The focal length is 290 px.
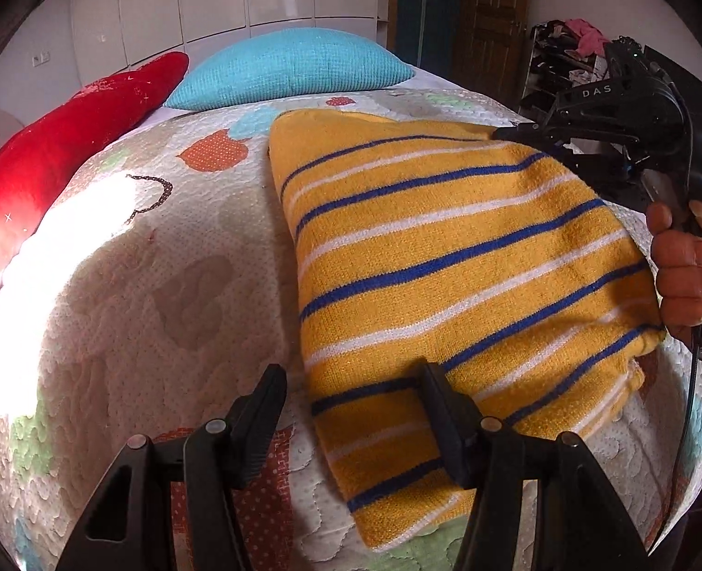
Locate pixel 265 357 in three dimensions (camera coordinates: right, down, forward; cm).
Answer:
(-4.5, 3.7, 14.1)

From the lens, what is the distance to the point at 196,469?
5.2 centimetres

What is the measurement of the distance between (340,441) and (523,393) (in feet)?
0.229

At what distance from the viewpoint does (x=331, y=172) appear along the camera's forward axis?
0.474ft

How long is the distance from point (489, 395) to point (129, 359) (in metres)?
0.195

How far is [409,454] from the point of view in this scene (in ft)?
0.264

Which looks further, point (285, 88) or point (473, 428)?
point (285, 88)

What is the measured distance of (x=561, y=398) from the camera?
0.270 feet

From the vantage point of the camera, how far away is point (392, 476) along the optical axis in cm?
7.7

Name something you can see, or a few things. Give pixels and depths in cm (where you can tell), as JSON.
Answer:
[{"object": "yellow knitted sweater", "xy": [449, 262], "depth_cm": 11.2}, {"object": "quilted bedspread", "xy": [147, 286], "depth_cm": 17.1}, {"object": "red pillow", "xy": [68, 133]}, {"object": "turquoise pillow", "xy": [291, 68], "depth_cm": 36.5}]

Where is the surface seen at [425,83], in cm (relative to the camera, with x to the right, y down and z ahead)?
(17.6, -48.7, 54.6)

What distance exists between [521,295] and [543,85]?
7.544 ft

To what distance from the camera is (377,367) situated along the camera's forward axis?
96 mm

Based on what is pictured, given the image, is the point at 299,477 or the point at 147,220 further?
the point at 147,220

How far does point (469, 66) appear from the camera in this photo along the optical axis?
2.023 metres

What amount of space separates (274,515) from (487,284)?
13.6 centimetres

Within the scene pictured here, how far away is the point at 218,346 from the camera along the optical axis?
0.144 m

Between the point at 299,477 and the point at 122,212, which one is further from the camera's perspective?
the point at 122,212
